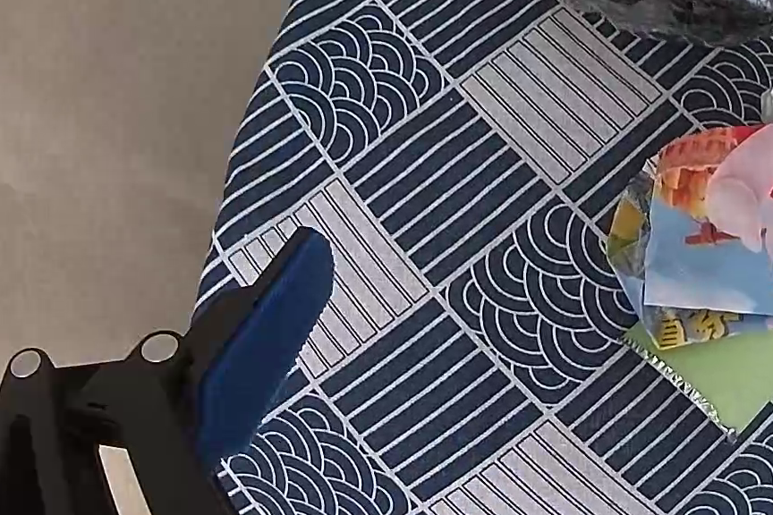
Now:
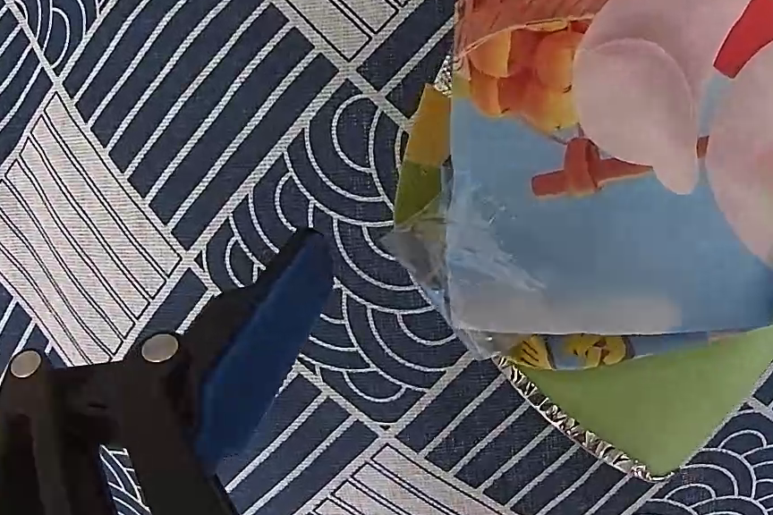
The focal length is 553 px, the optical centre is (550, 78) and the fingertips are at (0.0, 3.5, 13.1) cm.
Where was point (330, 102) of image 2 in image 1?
[545, 206]
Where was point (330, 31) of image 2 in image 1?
[547, 167]
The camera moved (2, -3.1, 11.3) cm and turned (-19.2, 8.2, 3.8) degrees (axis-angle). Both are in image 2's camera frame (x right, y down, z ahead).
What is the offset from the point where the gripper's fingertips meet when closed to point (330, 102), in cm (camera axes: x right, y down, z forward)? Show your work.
In image 1: (545, 206)
Lens distortion: too large to triangulate
Depth by eye ≈ 13.6 cm
Right of the camera ≈ -5.7 cm
Down from the camera ≈ 0.6 cm
From the fingertips = (right, down, depth) - fingertips = (-5.7, 0.6, 13.6) - (0.0, 3.5, 13.1) = (-5.7, -2.9, 0.5) cm
If I closed now, would that point be between the fingertips? no
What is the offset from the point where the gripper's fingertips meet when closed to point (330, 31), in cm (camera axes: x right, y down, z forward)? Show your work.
In image 1: (547, 167)
Lens distortion: too large to triangulate
Depth by eye ≈ 13.9 cm
Right of the camera ≈ -5.9 cm
Down from the camera ≈ -1.2 cm
From the fingertips = (right, down, depth) - fingertips = (-5.9, -1.2, 13.9) - (0.0, 3.5, 13.1) = (-5.9, -4.7, 0.8) cm
If I closed now, would that point be between the fingertips? no
